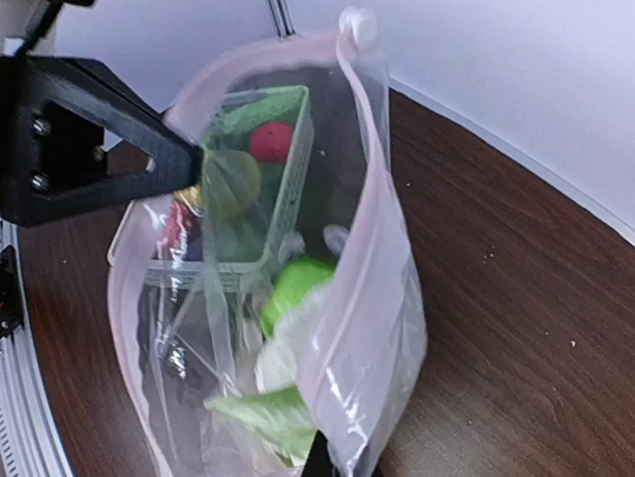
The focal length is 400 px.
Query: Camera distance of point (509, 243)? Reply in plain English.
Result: Somewhere near 42.3cm.
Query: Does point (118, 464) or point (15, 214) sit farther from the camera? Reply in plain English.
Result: My answer is point (118, 464).
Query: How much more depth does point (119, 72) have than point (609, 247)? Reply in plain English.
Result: 28.7cm, approximately.
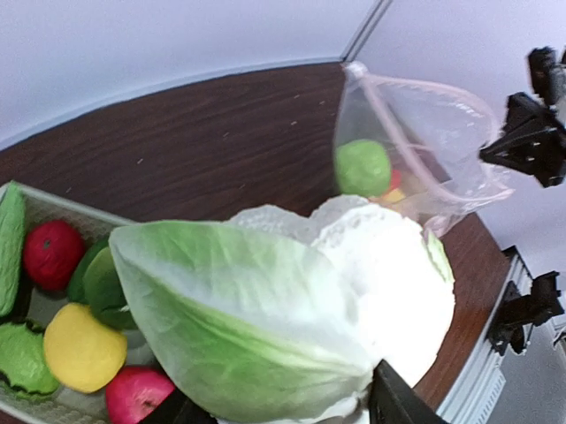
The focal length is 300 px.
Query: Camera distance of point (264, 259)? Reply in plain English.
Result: Somewhere near 7.0cm.
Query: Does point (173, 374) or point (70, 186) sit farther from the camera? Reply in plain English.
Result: My answer is point (70, 186).
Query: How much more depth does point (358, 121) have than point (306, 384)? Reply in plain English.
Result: 22.2cm, approximately.
